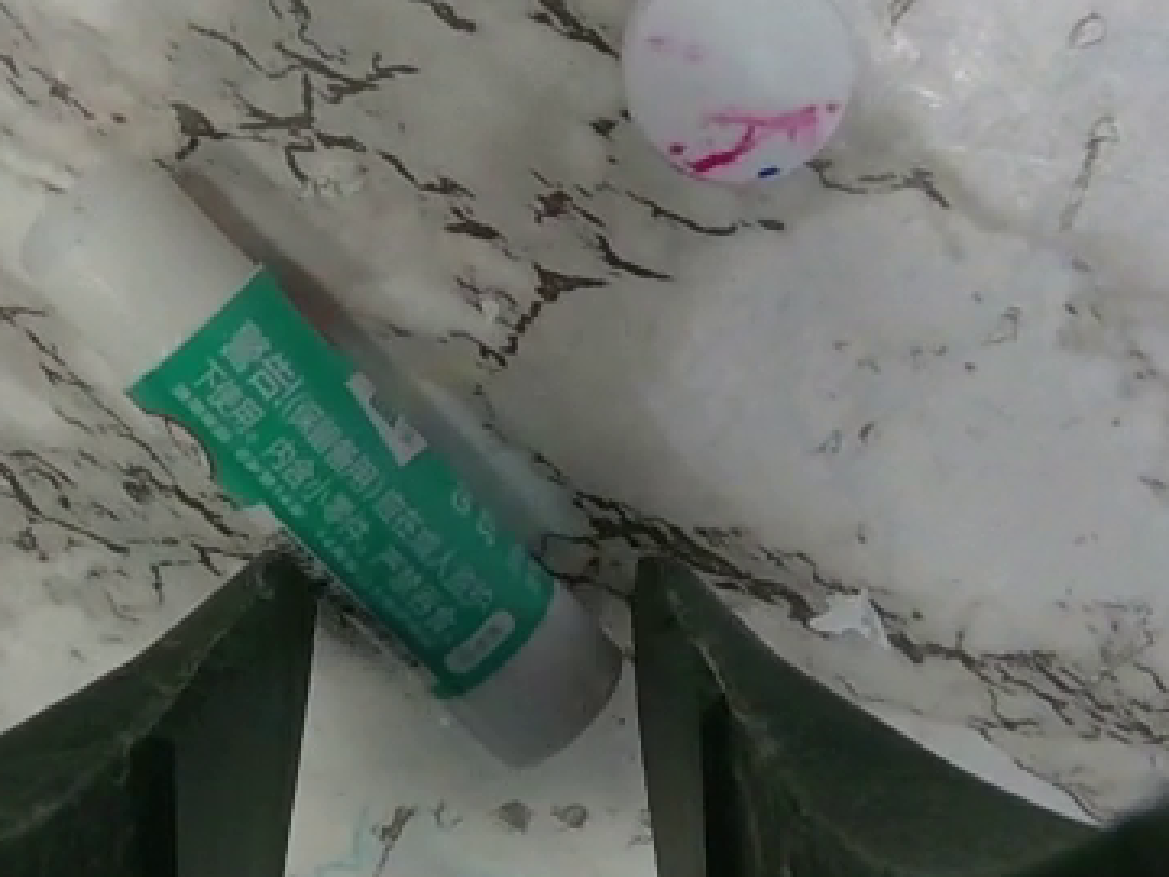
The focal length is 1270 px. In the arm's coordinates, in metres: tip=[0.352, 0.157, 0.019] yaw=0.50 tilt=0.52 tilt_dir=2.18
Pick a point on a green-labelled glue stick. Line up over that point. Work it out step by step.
Green-labelled glue stick: at (364, 490)
Spot straight below the gripper: (468, 583)
Gap right in the picture ≈ -0.009 m
Gap up in the picture ≈ 0.016 m
Picture right, in the arm's axes = (cos(yaw), sin(yaw)) = (cos(0.50), sin(0.50)) = (0.878, 0.479)
Picture up, in the arm's axes = (-sin(yaw), cos(yaw)) = (-0.479, 0.878)
Move = gap right · picture right + gap up · picture up = -0.009 · (0.878, 0.479) + 0.016 · (-0.479, 0.878) = (-0.016, 0.010) m
Target = tip + move = (0.352, 0.157) + (-0.016, 0.010) = (0.336, 0.167) m
Distance to move = √((-0.016)² + 0.010²) = 0.019 m
Already lined up (within 0.02 m)? 0.019 < 0.02, so yes
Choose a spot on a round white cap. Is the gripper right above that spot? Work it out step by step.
Round white cap: at (739, 66)
Spot straight below the gripper: (468, 583)
Gap right in the picture ≈ 0.027 m
Gap up in the picture ≈ 0.060 m
Picture right, in the arm's axes = (cos(yaw), sin(yaw)) = (cos(0.50), sin(0.50)) = (0.878, 0.479)
Picture up, in the arm's axes = (-sin(yaw), cos(yaw)) = (-0.479, 0.878)
Move = gap right · picture right + gap up · picture up = 0.027 · (0.878, 0.479) + 0.060 · (-0.479, 0.878) = (-0.005, 0.066) m
Target = tip + move = (0.352, 0.157) + (-0.005, 0.066) = (0.347, 0.223) m
Distance to move = √((-0.005)² + 0.066²) = 0.066 m
Lined up (within 0.02 m)? 0.066 ≥ 0.02, so no
